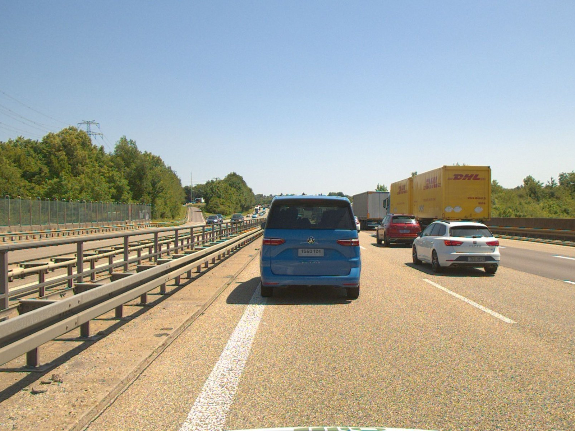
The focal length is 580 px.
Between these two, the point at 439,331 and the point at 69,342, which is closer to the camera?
the point at 69,342

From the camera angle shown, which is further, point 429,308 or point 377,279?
point 377,279

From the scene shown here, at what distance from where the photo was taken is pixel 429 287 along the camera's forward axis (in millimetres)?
12494

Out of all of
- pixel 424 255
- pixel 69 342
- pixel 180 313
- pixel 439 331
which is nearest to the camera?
pixel 69 342

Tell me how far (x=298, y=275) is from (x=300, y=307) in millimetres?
622

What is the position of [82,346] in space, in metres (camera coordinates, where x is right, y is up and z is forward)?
(-2.24, -1.37, 6.44)

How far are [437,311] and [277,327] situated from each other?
115 inches

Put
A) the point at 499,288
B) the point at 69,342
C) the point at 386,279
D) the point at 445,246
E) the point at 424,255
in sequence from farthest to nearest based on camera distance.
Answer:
the point at 424,255
the point at 445,246
the point at 386,279
the point at 499,288
the point at 69,342

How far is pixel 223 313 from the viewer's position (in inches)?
368

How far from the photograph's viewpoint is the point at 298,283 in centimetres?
1022

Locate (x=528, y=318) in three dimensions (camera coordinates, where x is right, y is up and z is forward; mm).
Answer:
(3697, -1509, 8791)

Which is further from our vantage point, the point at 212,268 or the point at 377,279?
the point at 212,268

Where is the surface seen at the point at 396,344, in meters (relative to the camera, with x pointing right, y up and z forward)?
(1.32, -1.49, 6.96)

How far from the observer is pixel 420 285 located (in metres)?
12.9

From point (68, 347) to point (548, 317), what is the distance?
6.94 m

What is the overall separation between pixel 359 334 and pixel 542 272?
1086cm

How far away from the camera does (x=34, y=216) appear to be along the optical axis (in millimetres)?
54688

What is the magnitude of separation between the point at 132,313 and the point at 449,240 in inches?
382

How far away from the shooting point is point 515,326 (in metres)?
8.22

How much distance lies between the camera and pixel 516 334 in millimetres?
7576

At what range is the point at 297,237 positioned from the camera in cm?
1028

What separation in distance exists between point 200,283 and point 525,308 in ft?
21.3

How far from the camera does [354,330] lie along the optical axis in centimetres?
780
